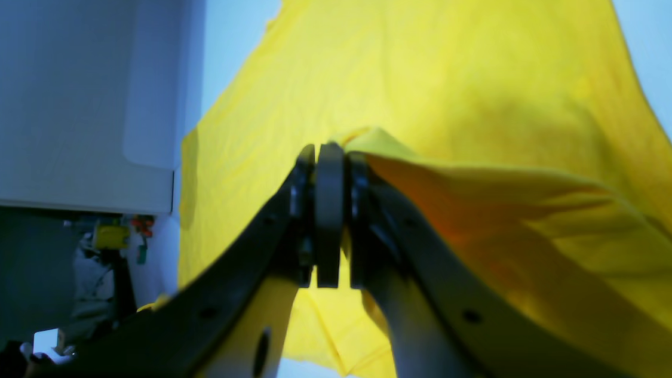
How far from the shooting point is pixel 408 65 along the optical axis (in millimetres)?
240

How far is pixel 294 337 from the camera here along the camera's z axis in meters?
0.305

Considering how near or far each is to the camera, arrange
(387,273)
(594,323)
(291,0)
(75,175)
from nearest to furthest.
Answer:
(387,273), (594,323), (291,0), (75,175)

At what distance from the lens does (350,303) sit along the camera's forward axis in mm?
253

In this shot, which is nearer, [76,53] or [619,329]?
[619,329]

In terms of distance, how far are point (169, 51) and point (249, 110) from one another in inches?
18.41

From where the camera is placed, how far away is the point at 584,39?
0.156m

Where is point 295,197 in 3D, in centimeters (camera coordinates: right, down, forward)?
(-1.1, 0.2, 9.2)

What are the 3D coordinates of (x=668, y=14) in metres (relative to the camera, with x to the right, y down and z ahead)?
(0.137, -0.072, 0.133)

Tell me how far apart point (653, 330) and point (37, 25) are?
0.921 m

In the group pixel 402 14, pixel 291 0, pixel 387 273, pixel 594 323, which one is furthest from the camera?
pixel 291 0

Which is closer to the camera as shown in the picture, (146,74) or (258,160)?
(258,160)

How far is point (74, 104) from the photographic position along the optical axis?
0.646m

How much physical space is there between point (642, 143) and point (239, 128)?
43.7cm

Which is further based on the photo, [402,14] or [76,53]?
[76,53]

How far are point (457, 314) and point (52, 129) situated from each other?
0.802 m

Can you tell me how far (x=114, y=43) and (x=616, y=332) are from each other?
35.25 inches

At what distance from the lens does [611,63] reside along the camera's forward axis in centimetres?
14.6

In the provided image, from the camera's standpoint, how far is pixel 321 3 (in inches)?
13.56

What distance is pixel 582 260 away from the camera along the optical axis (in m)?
0.129

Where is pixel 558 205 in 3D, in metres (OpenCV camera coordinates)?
(0.091, 0.007, 0.133)

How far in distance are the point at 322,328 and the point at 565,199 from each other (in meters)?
0.211

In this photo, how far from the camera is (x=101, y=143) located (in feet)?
2.187
